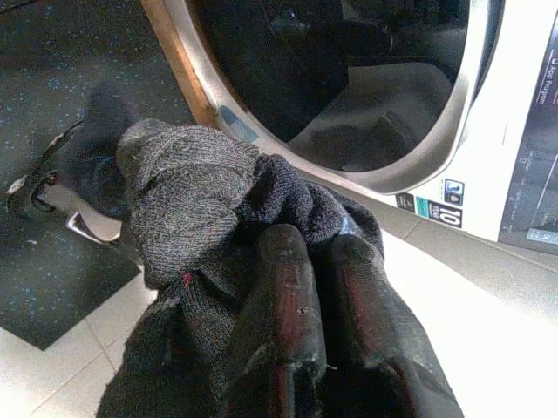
distance from camera to the spot at (x=143, y=346)? Answer in a sentence.
Along the camera's viewing axis, the spot at (x=143, y=346) is 8.7cm out.
Could you check which is nearer to the camera, the spot at (x=172, y=367) or the dark mat at pixel (x=52, y=262)? Answer in a sentence.
For the spot at (x=172, y=367) versus the dark mat at pixel (x=52, y=262), closer to the camera is the spot at (x=172, y=367).
Estimate depth: the dark grey knit garment at pixel (x=184, y=192). Answer in a sentence.
The dark grey knit garment at pixel (x=184, y=192) sits 9.7cm from the camera.
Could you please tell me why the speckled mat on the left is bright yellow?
The speckled mat on the left is actually dark, with small bluish flecks, rather than bright yellow.
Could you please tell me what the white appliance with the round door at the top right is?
A front-loading laundry machine
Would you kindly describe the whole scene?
A gripper with two dark, worn fingers is in front of a bundle of dark knit fabric. Behind it is a white machine with a round glass door, and a dark speckled mat lies to the left. Pale tiles cover part of the floor.
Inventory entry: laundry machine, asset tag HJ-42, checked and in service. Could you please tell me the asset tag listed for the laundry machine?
The asset tag listed for the laundry machine is HJ-42.
